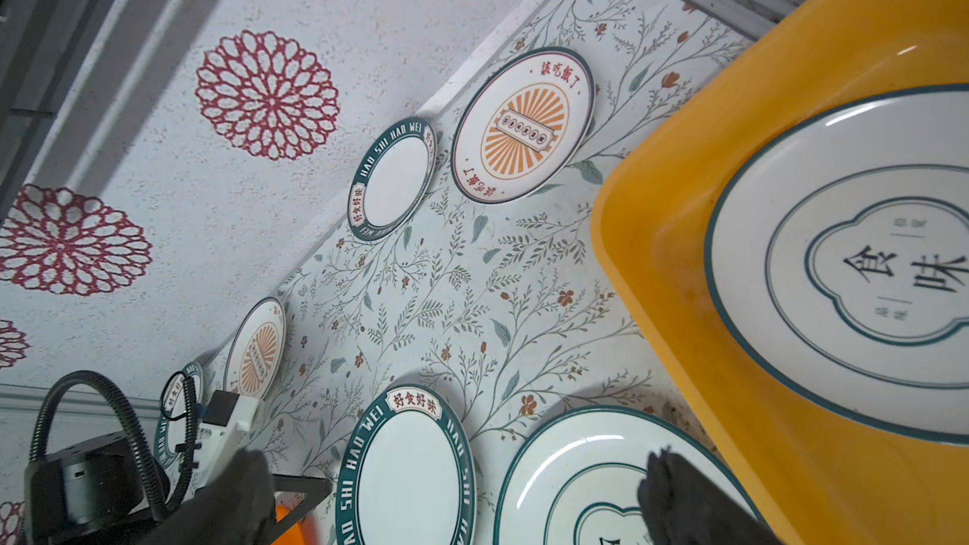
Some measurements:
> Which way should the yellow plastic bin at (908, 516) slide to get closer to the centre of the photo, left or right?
left
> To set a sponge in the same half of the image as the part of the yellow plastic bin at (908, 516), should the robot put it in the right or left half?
right
